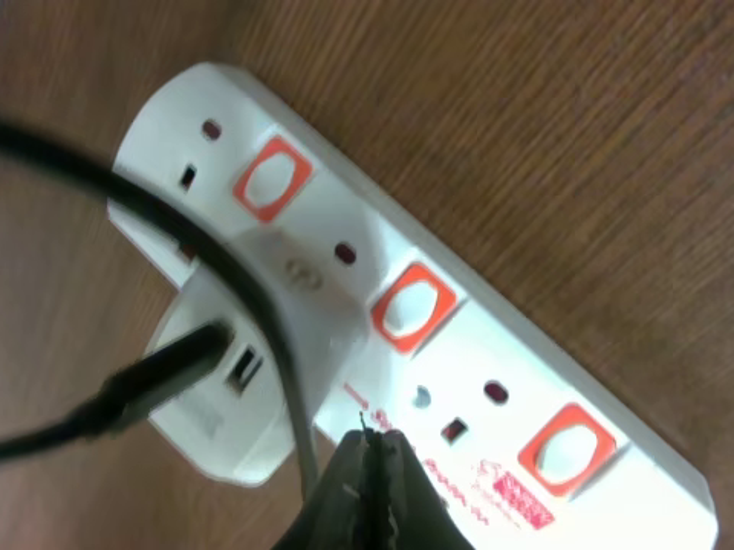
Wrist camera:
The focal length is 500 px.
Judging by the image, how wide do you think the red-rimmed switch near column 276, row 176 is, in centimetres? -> ~2.2 centimetres
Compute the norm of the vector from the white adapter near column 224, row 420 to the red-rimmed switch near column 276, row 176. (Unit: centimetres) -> ~6.7 centimetres
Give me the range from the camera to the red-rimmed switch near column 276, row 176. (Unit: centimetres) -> ~14.1 centimetres
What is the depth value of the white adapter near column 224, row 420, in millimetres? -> ~123 millimetres
